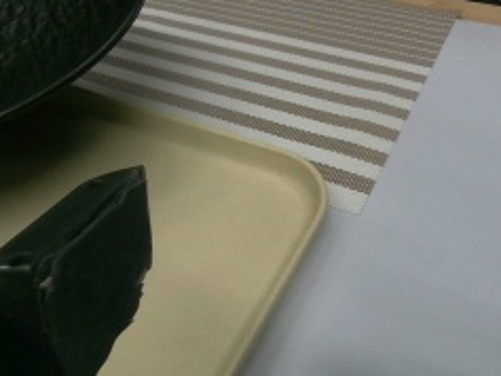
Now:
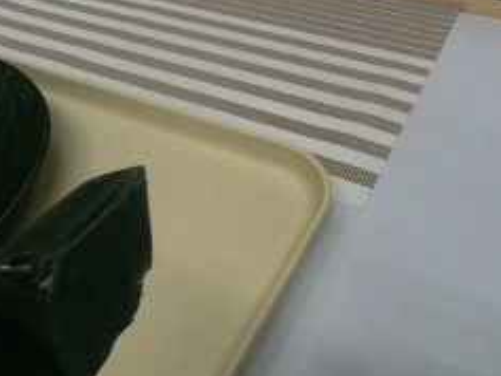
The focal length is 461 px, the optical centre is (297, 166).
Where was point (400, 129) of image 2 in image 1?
[396, 136]
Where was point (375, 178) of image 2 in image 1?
[371, 184]
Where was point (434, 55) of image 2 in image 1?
[430, 62]
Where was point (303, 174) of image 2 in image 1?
[300, 180]
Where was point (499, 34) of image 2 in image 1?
[496, 41]
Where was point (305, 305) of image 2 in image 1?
[303, 309]
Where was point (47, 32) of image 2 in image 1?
hidden
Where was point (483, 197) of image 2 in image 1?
[478, 202]
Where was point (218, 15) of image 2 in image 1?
[218, 24]
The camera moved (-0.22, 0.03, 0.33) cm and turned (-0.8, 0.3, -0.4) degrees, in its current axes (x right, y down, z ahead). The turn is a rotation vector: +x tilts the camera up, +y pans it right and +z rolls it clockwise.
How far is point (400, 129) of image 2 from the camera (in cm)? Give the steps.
Same point in image 1: (396, 136)
Lens distortion: small
Without the rotation = (396, 136) rotated by (0.8, -0.3, 0.4) degrees = (394, 130)
Parallax in x = 394 - 400 = -6 px, too small to triangulate
Estimated depth ≈ 25.3 cm
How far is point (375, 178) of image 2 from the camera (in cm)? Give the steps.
Same point in image 1: (371, 184)
Lens distortion: small
Without the rotation = (371, 184) rotated by (0.8, -0.3, 0.4) degrees = (368, 178)
Parallax in x = 368 - 375 = -7 px, too small to triangulate
Estimated depth ≈ 22.4 cm
